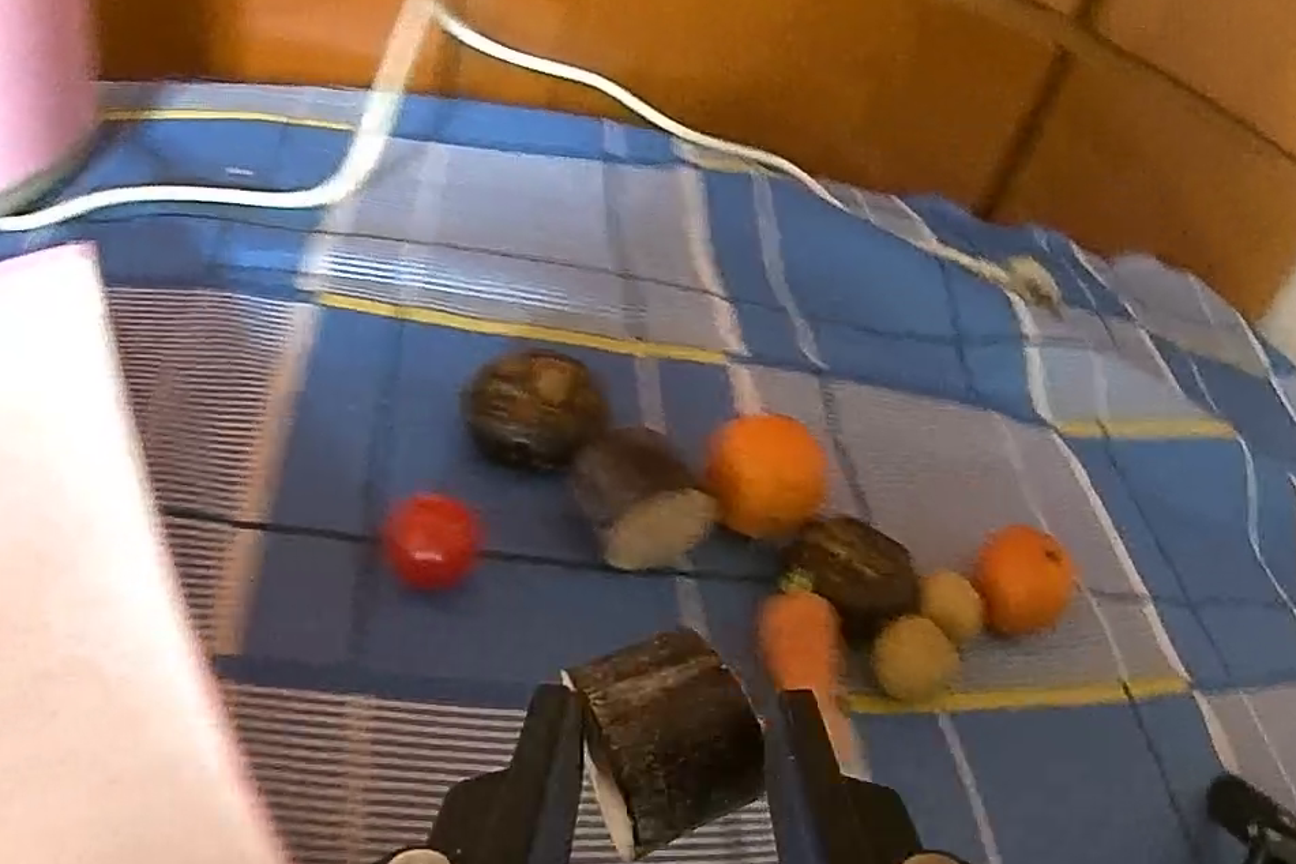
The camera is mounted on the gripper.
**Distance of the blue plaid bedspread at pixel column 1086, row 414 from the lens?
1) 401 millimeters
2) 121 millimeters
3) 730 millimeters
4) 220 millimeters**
1

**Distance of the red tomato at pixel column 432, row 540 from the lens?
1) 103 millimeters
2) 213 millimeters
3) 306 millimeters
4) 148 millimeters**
2

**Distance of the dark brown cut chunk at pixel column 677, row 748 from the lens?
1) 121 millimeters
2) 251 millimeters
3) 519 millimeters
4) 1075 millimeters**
1

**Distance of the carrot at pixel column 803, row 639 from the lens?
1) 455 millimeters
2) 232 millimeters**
2

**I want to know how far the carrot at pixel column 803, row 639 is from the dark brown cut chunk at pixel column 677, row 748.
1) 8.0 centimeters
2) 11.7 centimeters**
2

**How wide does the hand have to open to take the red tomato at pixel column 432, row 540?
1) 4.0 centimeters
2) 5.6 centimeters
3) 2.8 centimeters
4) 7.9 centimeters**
3

